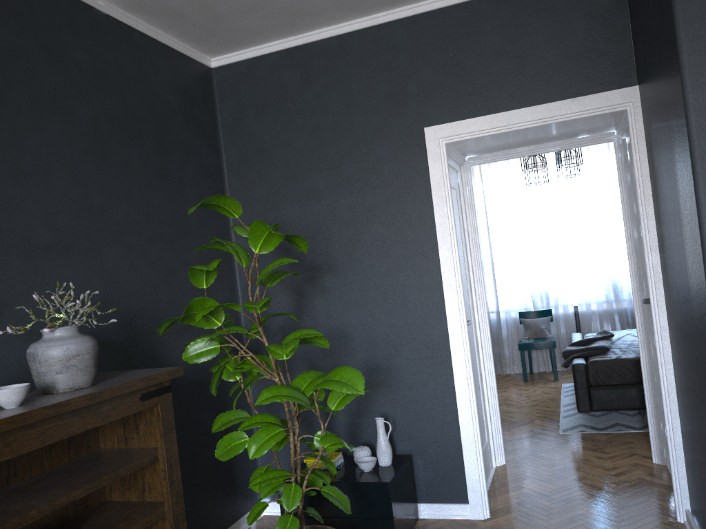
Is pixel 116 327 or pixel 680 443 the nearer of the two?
pixel 116 327

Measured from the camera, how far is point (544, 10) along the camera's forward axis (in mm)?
3331

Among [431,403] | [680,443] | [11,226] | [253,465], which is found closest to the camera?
[11,226]

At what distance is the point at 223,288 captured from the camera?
152 inches

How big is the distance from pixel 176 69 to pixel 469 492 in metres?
3.02

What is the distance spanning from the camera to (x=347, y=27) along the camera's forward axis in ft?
12.1

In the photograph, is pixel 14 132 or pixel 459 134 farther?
pixel 459 134

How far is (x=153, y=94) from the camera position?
3.40 meters

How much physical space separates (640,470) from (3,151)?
4006 millimetres

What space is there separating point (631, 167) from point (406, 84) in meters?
1.61

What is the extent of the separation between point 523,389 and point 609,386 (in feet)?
6.40

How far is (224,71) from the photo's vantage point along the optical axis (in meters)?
4.00

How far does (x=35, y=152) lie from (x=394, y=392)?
2290 mm

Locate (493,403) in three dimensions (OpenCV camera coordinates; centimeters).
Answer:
(101, 93, 440)

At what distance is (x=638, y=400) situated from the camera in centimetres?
482

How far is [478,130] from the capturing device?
3434mm

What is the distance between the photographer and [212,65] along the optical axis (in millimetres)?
4020

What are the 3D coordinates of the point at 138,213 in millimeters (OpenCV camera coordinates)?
(-1113, -313, 3169)

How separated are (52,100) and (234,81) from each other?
147cm

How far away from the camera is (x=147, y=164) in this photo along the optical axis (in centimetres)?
328

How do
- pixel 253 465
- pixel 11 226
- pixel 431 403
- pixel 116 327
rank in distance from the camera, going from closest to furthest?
pixel 11 226 → pixel 116 327 → pixel 431 403 → pixel 253 465

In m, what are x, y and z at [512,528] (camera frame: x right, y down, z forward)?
(0.87, 1.39, 3.33)

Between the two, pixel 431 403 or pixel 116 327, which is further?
pixel 431 403
